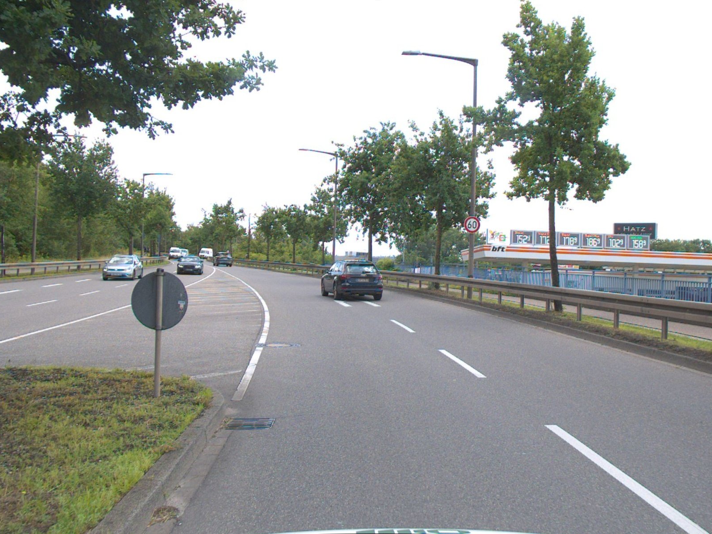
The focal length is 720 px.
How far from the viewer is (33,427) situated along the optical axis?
6308mm

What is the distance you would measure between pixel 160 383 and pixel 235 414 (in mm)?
1308

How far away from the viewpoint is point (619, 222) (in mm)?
55193

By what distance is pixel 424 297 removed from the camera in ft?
95.2

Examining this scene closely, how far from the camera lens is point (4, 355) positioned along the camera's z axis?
40.8 feet

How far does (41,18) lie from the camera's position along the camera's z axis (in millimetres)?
5167

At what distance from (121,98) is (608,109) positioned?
15.5 meters

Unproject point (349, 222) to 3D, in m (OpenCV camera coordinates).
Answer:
(-0.37, -2.71, 45.77)

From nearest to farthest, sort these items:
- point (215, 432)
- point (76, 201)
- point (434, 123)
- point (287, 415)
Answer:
point (215, 432) → point (287, 415) → point (434, 123) → point (76, 201)

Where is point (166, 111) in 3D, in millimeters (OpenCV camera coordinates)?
(-2173, -1707, 8300)

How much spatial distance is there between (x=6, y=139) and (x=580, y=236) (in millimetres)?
48267

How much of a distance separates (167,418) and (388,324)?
1167cm

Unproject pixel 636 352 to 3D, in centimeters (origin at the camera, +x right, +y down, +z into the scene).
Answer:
(483, 140, 1227)

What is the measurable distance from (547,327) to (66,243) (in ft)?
188

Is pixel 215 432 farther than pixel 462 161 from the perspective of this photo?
No

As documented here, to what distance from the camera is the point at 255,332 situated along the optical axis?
16.2 m

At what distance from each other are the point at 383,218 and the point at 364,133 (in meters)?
5.47

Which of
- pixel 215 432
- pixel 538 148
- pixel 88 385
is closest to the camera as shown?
pixel 215 432

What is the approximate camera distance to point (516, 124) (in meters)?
19.4

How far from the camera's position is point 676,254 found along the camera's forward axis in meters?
50.8

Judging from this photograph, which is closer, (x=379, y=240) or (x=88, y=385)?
(x=88, y=385)

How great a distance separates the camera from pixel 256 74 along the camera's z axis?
865 centimetres

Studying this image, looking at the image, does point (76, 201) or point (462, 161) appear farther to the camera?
point (76, 201)
